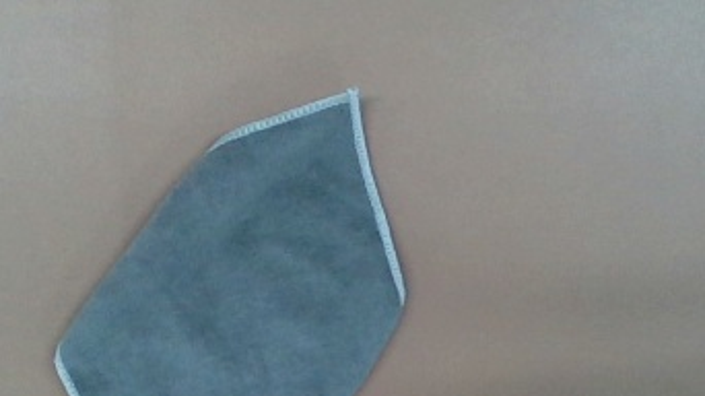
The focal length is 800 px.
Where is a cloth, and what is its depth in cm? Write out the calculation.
Location: (219, 353)
Opposite edges: (56, 366), (394, 253)
Apparent size = √((394 - 56)² + (366 - 253)²) = 356 px
Physical size ≈ 24.5 cm
Distance from the camera = focal length × physical size / apparent size = 800 × 24.5 / 356 = 55.1 cm
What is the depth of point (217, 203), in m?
0.534
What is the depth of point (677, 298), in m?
0.546
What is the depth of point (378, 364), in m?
0.553
